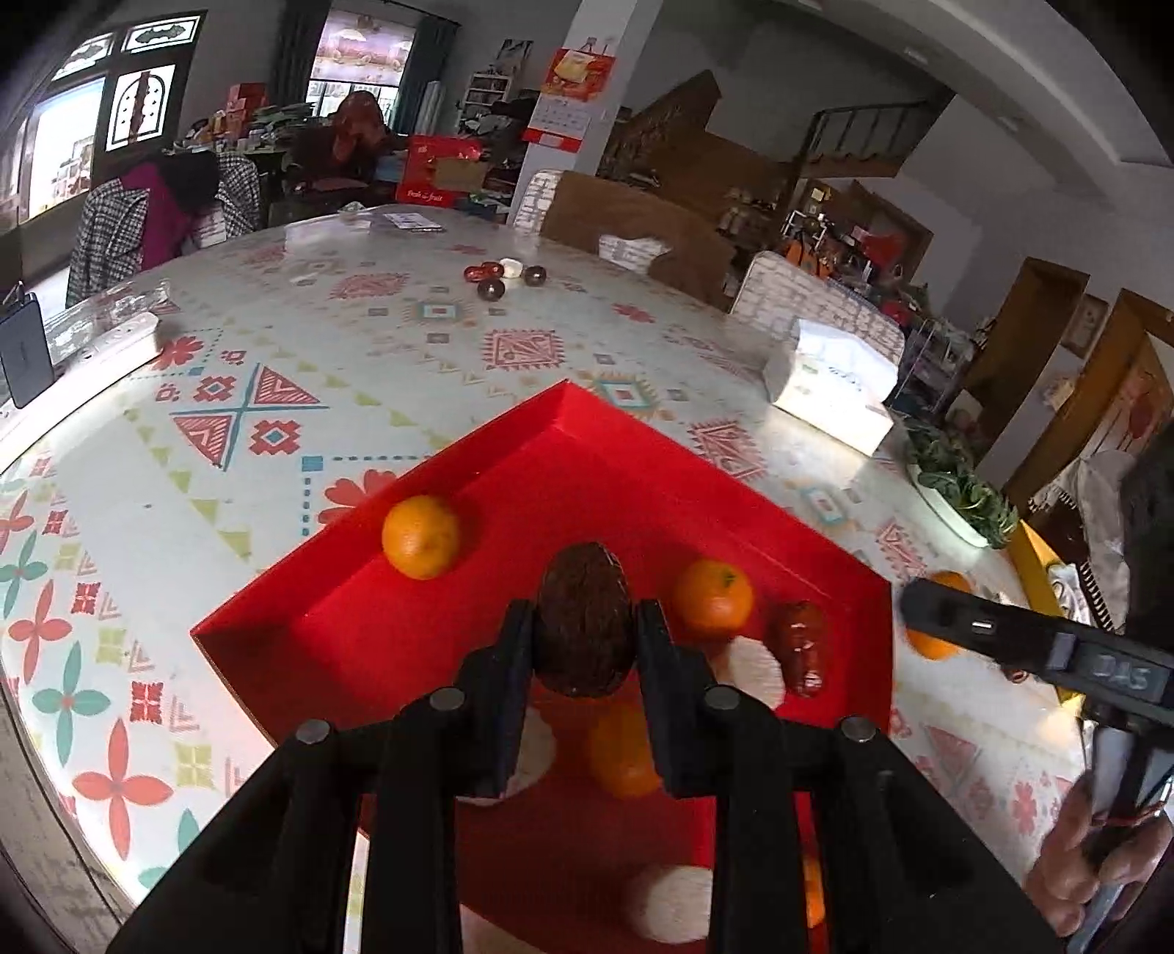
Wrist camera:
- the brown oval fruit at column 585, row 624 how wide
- roughly 2.5 cm
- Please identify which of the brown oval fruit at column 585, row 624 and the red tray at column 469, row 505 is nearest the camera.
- I'd say the brown oval fruit.
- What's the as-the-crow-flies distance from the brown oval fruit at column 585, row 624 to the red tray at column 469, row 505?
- Best guess: 12.0 cm.
